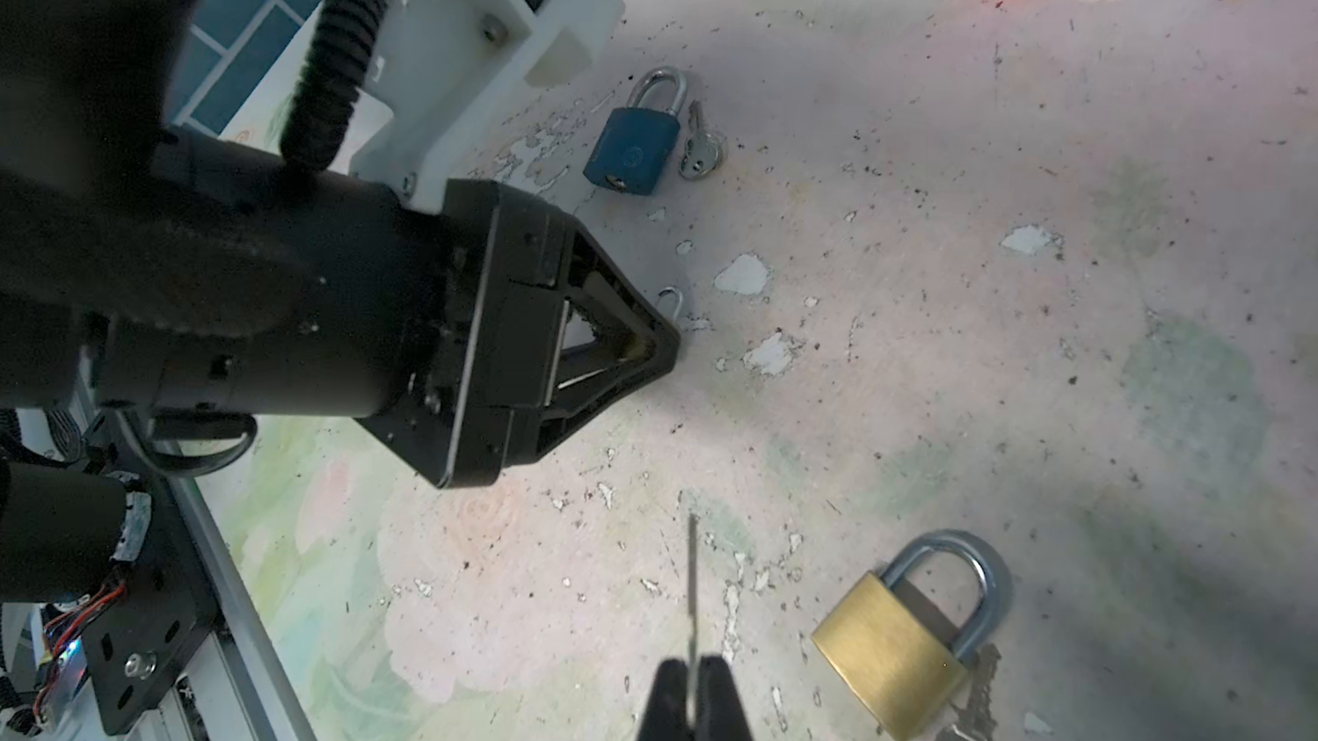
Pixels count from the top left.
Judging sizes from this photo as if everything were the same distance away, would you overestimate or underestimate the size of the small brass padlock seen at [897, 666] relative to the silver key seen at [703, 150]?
overestimate

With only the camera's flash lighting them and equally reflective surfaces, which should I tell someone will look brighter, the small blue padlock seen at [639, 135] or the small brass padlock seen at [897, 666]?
the small brass padlock

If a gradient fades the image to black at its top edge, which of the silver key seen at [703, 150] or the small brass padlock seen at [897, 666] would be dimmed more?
the silver key

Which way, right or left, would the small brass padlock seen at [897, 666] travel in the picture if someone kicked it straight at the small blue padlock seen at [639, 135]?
left

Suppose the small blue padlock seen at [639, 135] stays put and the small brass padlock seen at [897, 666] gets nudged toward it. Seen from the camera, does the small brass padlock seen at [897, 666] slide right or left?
left

